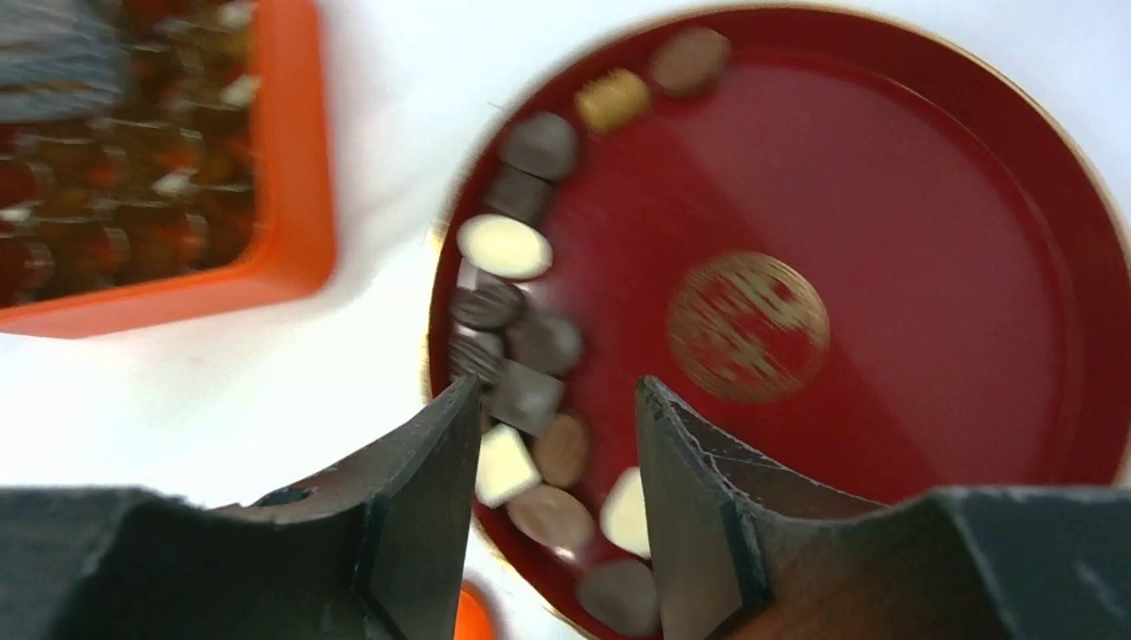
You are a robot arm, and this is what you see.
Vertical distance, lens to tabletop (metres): 0.28
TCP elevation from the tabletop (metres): 0.13
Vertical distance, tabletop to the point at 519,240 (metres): 0.02
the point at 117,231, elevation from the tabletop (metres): 0.04
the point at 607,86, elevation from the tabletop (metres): 0.02
